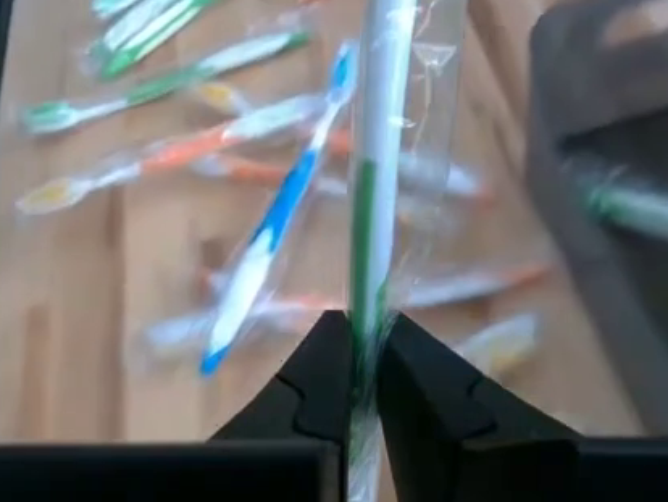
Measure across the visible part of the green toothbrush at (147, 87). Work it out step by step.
Actual span ≈ 19.3 cm
Edge pixels: (24, 126), (310, 36)
Span in pixels = √((310 - 24)² + (126 - 36)²) = 300 px
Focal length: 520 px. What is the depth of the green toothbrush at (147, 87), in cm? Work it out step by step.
Depth = focal length · actual span / span in pixels = 520 · 19.3 / 300 = 33.5 cm
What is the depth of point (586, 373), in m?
0.211
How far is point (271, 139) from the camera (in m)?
0.287
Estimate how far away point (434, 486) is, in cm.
6.5
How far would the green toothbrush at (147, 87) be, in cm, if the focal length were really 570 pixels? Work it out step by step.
Depth = focal length · actual span / span in pixels = 570 · 19.3 / 300 = 36.7 cm
